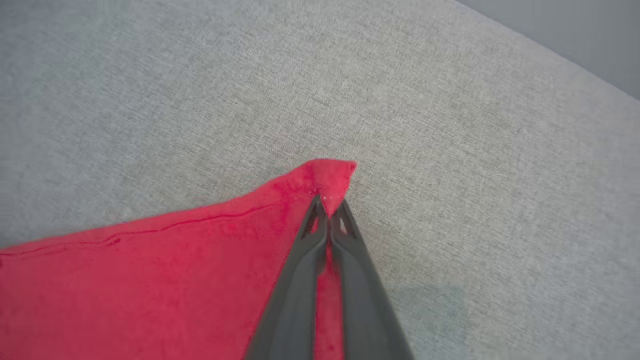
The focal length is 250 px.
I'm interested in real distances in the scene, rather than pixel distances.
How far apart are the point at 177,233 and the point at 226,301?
0.043 meters

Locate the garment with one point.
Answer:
[330,177]

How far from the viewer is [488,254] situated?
134mm

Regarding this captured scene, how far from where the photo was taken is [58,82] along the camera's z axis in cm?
14.1

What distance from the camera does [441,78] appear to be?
5.92 inches

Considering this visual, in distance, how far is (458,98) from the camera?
0.487ft

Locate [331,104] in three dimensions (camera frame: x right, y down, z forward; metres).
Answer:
(0.007, -0.044, 0.143)

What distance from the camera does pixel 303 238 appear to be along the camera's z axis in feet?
0.258

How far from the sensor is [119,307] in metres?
0.119

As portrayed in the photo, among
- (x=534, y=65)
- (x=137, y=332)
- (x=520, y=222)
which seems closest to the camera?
(x=137, y=332)

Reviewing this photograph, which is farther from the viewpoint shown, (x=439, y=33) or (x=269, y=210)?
(x=439, y=33)

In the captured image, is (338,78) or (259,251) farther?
(338,78)

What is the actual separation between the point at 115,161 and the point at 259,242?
9.6 centimetres

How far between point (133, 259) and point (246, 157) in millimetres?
78

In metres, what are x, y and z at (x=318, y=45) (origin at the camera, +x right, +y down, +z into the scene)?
(0.000, -0.083, 0.149)

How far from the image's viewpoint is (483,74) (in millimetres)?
153

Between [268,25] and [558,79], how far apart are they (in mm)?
195

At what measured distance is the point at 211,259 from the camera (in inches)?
4.85
